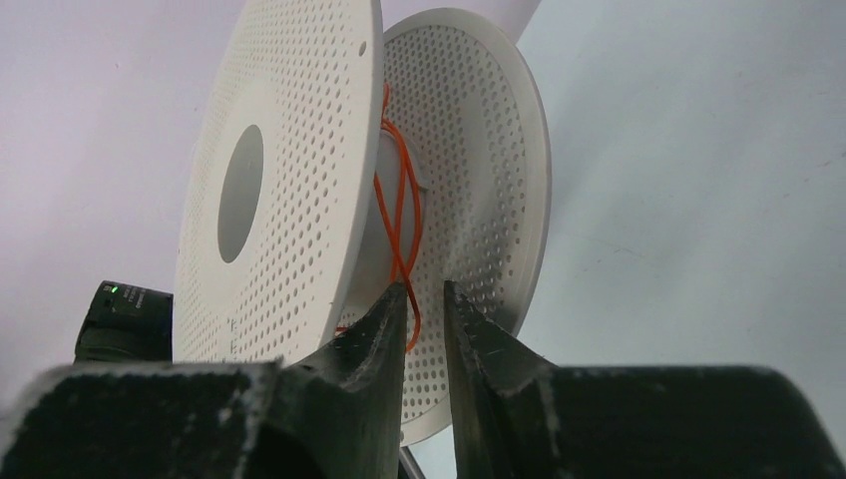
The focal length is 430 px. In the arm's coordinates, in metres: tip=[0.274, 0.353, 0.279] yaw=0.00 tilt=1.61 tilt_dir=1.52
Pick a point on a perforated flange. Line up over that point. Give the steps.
Perforated flange: at (268, 246)
Where the gripper would land: (732, 447)
Offset right in the image ≈ -0.020 m
Offset up in the image ≈ 0.005 m
Image right, in the arm's axes = (cos(yaw), sin(yaw)) = (cos(0.00), sin(0.00)) = (1.000, 0.000)
Image up, in the arm's axes = (-sin(yaw), cos(yaw)) = (0.000, 1.000)
Move = offset right * image right + offset up * image up = -0.020 * (1.000, 0.000) + 0.005 * (0.000, 1.000) = (-0.020, 0.005) m
Target = tip + move = (0.274, 0.353) + (-0.020, 0.005) = (0.254, 0.358) m
Length of the move = sqrt((-0.020)^2 + 0.005^2) = 0.021 m
Lined up before the move (within 0.02 m)? 0.021 >= 0.02, so no
